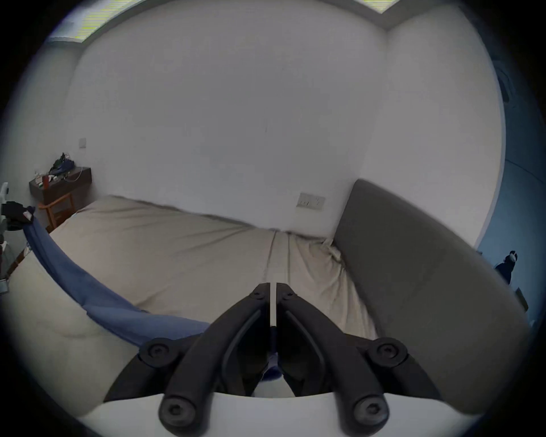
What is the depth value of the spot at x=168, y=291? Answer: ~494 mm
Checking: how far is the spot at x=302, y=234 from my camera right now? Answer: ~1160 mm
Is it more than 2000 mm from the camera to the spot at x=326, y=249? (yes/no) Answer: No
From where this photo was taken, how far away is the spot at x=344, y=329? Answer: ~509 mm
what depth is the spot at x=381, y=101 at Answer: ~735 mm
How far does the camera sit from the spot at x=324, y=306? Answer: ~606 mm
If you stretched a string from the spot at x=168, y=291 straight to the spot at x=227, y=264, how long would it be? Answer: ~299 mm
